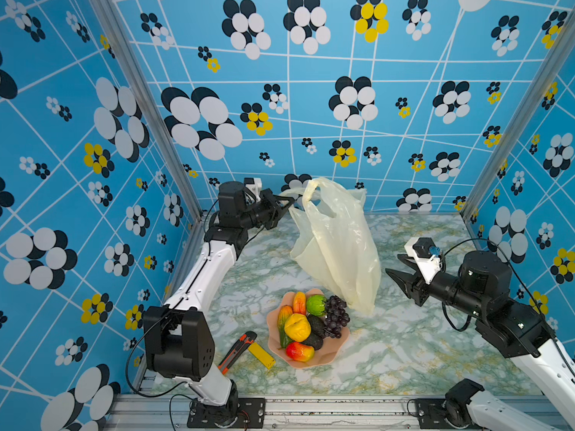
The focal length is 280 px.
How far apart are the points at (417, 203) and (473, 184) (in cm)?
22.8
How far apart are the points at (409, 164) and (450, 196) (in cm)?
24.0
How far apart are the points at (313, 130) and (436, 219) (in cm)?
64.2
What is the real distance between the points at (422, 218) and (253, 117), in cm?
79.1
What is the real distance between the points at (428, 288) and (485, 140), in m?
0.733
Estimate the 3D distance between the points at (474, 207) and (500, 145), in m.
0.284
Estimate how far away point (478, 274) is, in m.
0.462
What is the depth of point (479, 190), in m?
1.133
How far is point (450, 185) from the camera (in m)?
1.159
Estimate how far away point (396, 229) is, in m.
1.179
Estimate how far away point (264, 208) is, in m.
0.716
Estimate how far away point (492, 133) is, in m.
0.971
